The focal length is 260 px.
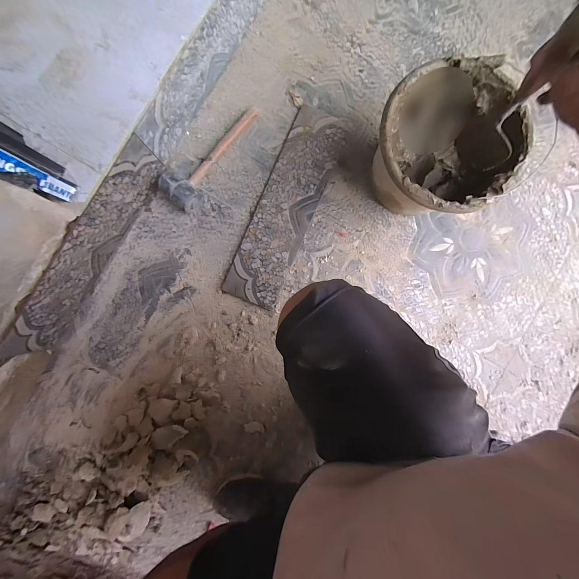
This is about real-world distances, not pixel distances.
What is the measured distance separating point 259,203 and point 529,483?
2.000 ft

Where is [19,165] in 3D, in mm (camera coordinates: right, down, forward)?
(-384, -176, 364)

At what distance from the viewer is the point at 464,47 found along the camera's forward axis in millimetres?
657

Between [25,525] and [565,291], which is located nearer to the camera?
[25,525]

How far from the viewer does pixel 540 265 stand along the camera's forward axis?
0.678 metres

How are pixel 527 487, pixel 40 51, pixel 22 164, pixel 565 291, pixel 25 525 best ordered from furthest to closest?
1. pixel 565 291
2. pixel 25 525
3. pixel 40 51
4. pixel 22 164
5. pixel 527 487

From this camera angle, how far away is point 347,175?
2.114 ft

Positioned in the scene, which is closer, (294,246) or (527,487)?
(527,487)

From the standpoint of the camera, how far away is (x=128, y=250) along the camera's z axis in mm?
610

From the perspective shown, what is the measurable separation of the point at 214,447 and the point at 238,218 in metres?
0.557

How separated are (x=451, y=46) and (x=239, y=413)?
1.065 m

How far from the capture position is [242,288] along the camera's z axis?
0.619m

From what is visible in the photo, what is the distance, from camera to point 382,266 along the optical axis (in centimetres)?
65.2

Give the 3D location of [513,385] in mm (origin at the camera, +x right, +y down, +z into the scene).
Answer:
(589, 253, 672)

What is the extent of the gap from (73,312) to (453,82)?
3.096 ft

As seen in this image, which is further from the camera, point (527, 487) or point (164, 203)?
point (164, 203)

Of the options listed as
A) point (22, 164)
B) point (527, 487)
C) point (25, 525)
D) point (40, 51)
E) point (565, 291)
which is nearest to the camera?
point (527, 487)

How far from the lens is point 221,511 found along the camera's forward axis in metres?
0.587

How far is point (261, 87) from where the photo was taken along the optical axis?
2.061ft

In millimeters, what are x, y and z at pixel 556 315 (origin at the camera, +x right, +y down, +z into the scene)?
(710, 70, 681)

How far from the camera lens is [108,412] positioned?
1.977 feet

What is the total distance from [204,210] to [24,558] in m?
0.848

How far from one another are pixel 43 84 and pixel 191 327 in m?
0.531
